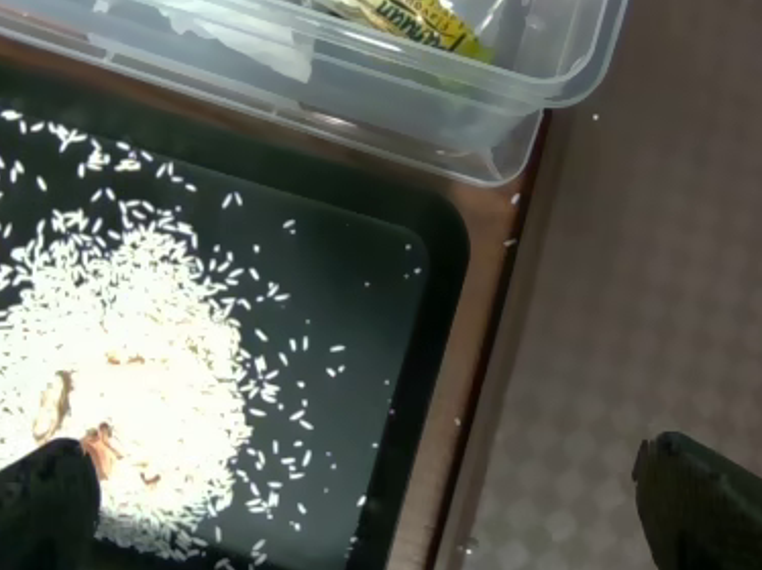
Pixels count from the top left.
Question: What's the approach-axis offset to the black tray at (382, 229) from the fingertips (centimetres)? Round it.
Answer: 21

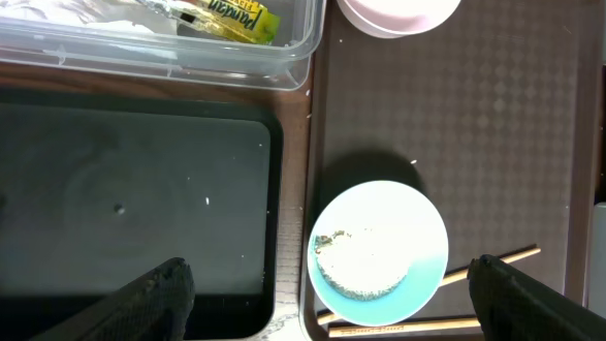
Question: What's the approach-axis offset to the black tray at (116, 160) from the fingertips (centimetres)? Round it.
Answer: 18

